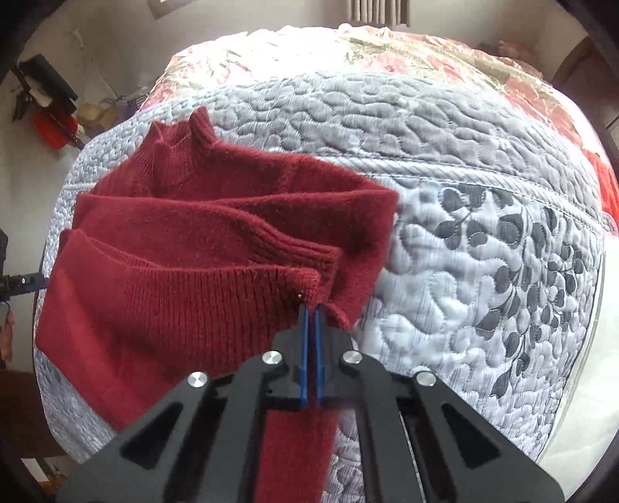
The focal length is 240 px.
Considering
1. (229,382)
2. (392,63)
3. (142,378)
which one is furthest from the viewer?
(392,63)

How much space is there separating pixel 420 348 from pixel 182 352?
0.541ft

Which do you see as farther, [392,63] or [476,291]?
[392,63]

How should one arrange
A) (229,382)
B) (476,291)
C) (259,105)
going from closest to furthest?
(229,382) < (476,291) < (259,105)

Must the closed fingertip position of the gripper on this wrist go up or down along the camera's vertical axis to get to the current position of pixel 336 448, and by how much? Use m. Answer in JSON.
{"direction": "down", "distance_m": 0.107}

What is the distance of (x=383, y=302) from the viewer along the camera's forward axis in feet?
0.498

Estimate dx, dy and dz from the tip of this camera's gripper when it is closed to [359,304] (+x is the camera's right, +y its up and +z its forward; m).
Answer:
(0.029, 0.004, 0.017)

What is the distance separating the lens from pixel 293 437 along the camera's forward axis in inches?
4.91

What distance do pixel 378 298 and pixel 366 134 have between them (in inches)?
5.00

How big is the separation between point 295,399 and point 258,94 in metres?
0.261

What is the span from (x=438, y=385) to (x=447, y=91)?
24.0 centimetres

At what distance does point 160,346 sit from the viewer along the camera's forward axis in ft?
0.491

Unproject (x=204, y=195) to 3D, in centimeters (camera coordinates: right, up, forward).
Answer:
(-9.9, 5.4, 19.9)

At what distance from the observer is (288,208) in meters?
0.161

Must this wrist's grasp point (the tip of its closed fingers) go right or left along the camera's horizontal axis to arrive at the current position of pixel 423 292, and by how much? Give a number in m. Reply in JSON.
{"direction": "right", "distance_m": 0.072}

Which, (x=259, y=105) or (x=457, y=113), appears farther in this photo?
(x=259, y=105)

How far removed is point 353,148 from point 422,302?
126mm

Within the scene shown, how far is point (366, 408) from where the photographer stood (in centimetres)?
5.5

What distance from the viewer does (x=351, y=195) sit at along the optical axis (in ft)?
0.487

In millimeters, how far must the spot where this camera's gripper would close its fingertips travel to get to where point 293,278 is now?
26

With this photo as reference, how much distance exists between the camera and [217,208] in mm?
178

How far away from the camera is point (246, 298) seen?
136 mm

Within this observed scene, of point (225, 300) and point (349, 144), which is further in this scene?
point (349, 144)

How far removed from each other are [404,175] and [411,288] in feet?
0.268

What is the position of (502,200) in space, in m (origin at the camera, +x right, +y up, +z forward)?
(0.144, 0.040, 0.132)

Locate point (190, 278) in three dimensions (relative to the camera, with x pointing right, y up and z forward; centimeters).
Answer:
(-8.4, -1.8, 15.0)

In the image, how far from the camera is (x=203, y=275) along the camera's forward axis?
0.148 m
